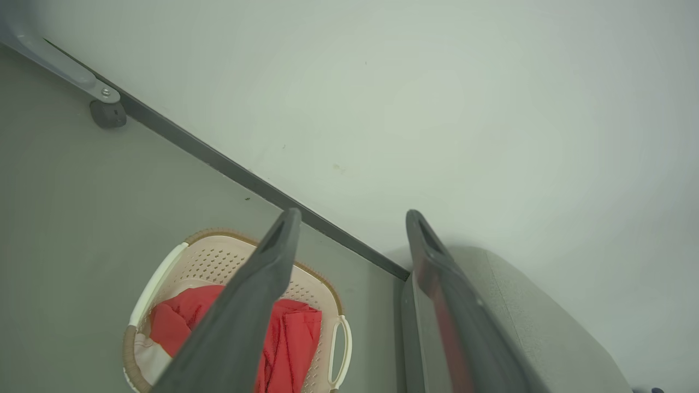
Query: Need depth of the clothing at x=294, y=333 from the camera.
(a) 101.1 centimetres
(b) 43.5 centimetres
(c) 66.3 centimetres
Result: b
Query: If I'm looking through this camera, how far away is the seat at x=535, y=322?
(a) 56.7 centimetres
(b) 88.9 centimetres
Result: a
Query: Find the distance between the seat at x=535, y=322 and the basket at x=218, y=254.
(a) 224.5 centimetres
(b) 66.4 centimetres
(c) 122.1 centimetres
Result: b
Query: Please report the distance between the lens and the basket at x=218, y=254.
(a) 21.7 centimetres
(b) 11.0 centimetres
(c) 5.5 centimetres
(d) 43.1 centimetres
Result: d
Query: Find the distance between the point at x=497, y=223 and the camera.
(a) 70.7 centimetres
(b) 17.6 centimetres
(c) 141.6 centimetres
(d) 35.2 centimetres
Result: a
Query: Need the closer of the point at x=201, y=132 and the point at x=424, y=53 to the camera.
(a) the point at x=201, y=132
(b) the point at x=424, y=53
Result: b
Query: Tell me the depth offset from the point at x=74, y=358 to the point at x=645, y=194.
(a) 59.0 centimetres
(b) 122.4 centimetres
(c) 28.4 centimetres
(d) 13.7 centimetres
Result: c
